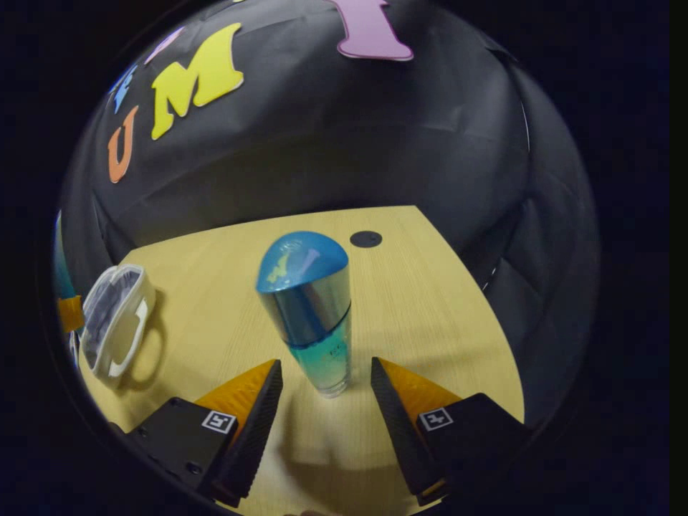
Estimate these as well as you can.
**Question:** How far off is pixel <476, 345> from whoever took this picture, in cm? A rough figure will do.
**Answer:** 21

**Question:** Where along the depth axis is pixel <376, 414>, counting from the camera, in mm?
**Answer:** 162

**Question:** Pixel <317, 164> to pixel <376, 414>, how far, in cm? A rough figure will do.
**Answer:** 56

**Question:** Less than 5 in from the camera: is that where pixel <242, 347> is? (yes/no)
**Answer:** no

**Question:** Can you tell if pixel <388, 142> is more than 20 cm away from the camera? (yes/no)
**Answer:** yes

